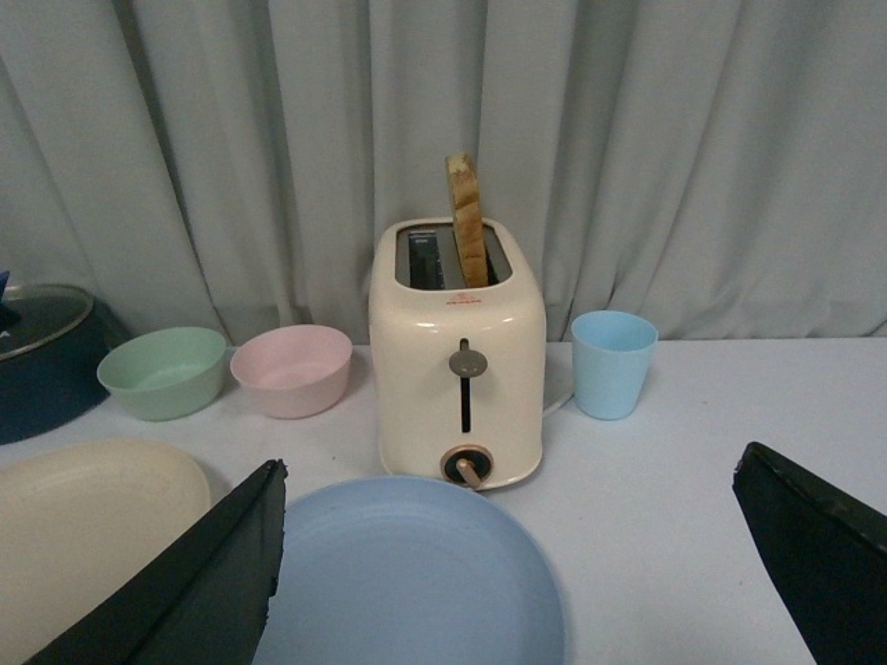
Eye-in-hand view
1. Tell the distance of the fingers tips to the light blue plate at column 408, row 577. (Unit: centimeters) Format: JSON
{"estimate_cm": 30.1}
